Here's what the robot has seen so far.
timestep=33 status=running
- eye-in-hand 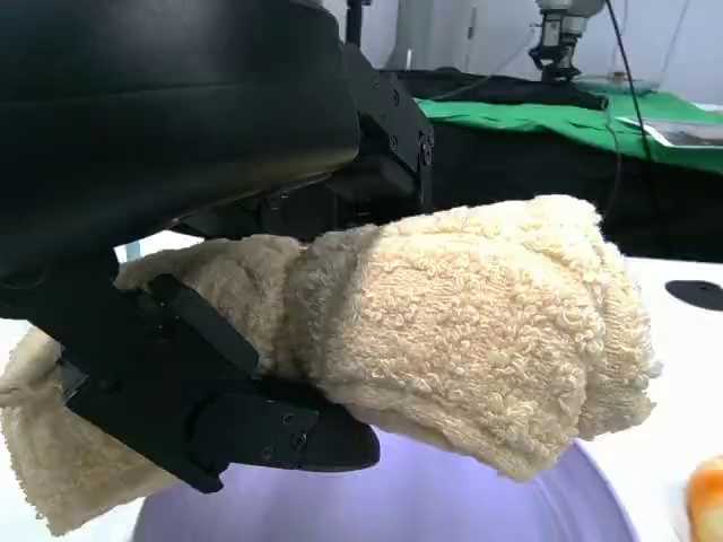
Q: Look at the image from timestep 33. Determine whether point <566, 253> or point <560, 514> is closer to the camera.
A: point <566, 253>
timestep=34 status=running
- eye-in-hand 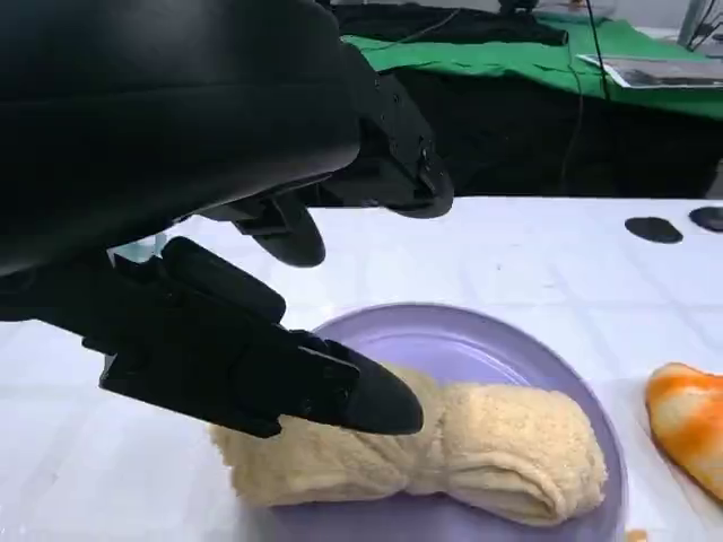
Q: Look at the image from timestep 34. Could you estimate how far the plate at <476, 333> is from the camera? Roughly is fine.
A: 31cm
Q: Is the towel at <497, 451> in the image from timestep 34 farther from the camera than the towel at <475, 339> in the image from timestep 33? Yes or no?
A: yes
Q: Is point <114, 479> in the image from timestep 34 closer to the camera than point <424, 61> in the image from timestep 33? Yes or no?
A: yes
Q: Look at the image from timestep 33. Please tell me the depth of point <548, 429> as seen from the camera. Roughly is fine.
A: 9cm
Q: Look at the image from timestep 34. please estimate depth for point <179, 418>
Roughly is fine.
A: 27cm
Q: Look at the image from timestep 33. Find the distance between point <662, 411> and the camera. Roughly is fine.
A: 27cm
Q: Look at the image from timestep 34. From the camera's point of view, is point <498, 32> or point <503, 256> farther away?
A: point <498, 32>
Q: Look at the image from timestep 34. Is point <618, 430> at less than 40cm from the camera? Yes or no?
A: yes
